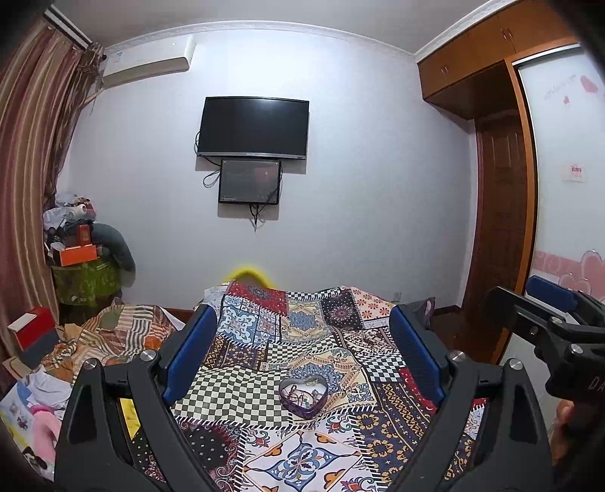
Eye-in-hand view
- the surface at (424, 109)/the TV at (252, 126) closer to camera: The TV at (252, 126)
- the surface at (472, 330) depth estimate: 1622mm
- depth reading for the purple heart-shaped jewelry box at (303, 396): 389mm
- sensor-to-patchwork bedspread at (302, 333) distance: 748mm
